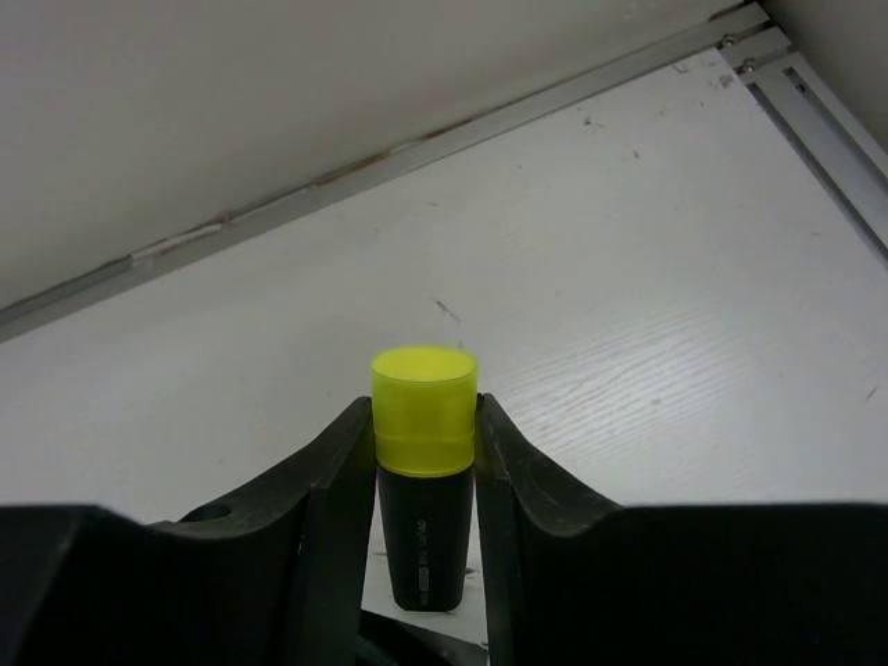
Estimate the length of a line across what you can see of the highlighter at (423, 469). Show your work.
Real size: about 7.8 cm
Edges: (423, 346), (423, 611)
Apparent size = 611 - 346 = 265 px
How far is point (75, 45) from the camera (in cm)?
29.8
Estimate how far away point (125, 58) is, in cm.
31.4
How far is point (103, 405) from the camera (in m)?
0.397
